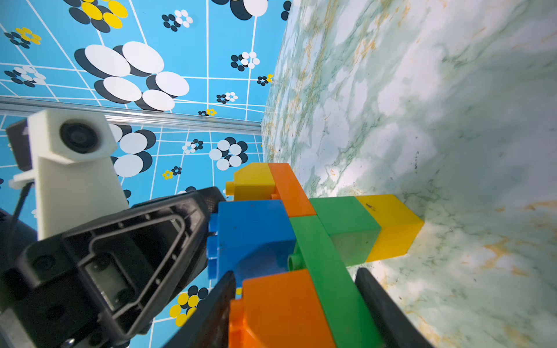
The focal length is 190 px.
If x-coordinates increased from the right edge toward the left edge, would the green brick at <352, 228> have a lower x-coordinate than the blue brick at <250, 248>? yes
Seen from the camera, is the motion left or right when the hand shifts sideways from where the blue brick at <250, 248> is to where the green brick at <352, 228> is? right
